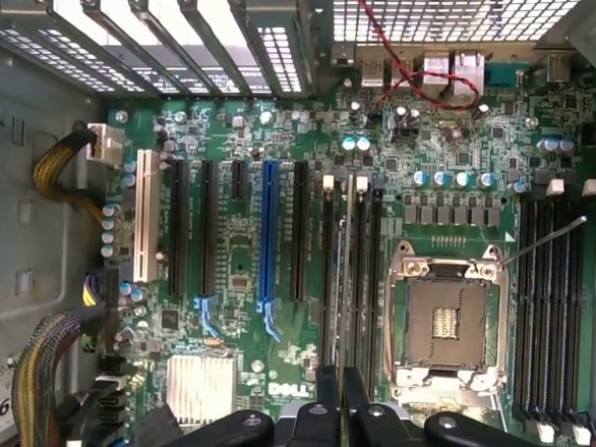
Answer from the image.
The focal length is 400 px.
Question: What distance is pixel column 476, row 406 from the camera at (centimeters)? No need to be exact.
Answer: Pixel column 476, row 406 sits about 25 centimeters away.

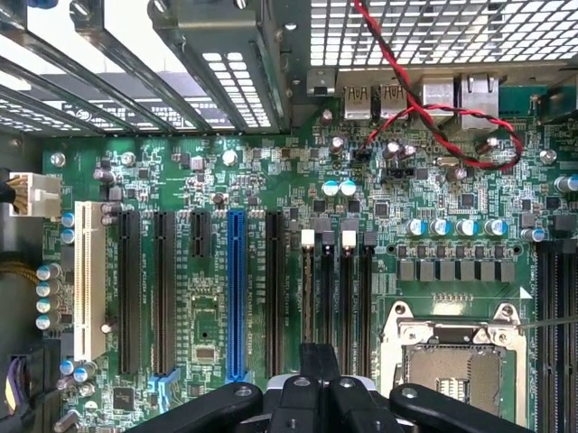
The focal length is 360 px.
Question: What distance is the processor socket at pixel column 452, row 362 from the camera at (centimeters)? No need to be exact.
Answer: The processor socket at pixel column 452, row 362 sits about 19 centimeters away.

